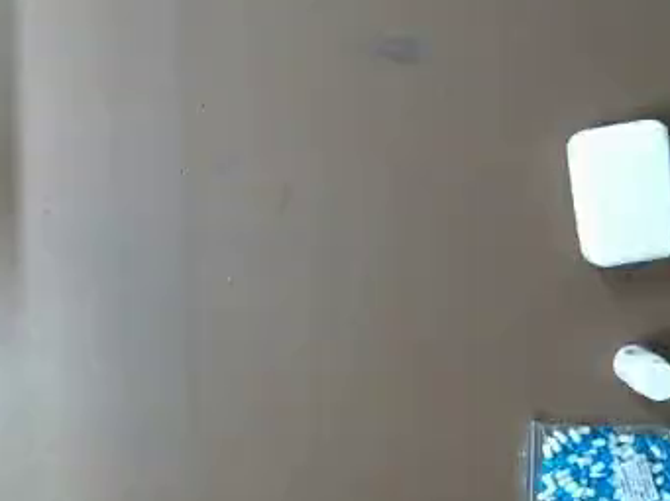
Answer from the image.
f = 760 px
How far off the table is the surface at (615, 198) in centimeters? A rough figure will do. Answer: 3
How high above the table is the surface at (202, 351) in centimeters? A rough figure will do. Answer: 0
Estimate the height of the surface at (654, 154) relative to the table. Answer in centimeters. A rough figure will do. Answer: 3
